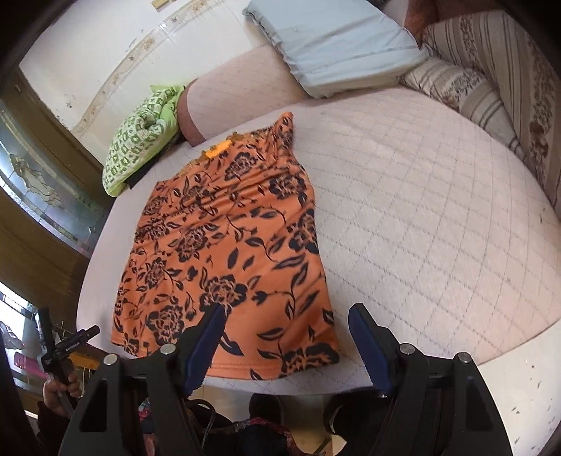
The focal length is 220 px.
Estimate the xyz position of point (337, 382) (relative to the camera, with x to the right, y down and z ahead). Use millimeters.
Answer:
(56, 140, 189)

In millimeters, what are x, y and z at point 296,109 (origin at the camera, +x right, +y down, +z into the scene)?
(33, -387, 516)

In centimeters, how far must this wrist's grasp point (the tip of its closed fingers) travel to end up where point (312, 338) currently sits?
9.4

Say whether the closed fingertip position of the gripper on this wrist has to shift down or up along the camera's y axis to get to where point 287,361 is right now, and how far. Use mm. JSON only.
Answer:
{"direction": "down", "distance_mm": 83}

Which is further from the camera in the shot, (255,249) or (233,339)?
(255,249)

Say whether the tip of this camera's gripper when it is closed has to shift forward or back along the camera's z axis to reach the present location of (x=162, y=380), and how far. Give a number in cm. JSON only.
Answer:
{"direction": "back", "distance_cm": 7.5}

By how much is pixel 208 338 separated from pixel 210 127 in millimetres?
760

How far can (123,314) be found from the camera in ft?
1.081

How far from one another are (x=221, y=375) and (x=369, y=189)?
31.4 centimetres

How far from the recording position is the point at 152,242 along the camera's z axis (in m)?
0.423

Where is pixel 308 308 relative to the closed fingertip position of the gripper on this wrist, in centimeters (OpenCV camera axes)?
(2.3, 2.7, 8.9)

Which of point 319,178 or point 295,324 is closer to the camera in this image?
point 295,324

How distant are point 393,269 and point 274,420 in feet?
1.629

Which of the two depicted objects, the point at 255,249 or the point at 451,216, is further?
the point at 255,249

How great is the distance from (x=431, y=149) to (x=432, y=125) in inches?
3.36

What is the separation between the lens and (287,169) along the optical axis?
34.6 centimetres

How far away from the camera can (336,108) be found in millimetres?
430

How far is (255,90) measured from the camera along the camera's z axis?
0.544 m

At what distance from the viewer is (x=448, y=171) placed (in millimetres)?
235

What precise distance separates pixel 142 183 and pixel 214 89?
0.469m

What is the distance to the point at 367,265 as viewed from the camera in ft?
0.743

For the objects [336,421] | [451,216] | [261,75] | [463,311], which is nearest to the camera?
[463,311]

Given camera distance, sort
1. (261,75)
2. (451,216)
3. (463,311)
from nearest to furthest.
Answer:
(463,311)
(451,216)
(261,75)

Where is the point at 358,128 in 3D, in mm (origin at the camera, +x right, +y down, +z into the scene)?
(144, -230, 356)

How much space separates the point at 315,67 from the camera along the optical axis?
0.376 m

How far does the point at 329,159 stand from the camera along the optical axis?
13.58 inches

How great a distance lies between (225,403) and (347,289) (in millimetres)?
688
